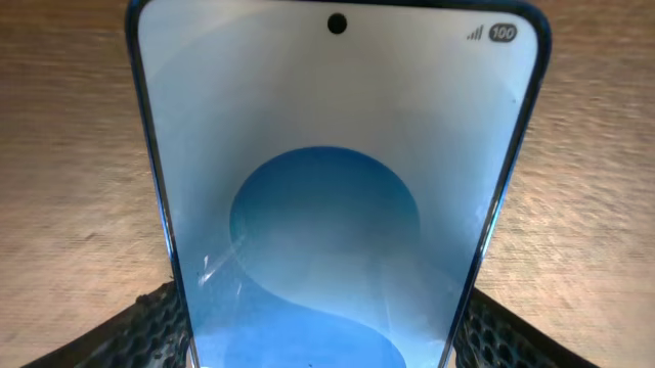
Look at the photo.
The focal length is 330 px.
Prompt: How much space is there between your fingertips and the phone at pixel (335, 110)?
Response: Approx. 5.7 cm.

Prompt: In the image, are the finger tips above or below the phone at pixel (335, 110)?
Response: Below.

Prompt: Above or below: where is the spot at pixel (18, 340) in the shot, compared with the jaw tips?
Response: Below.

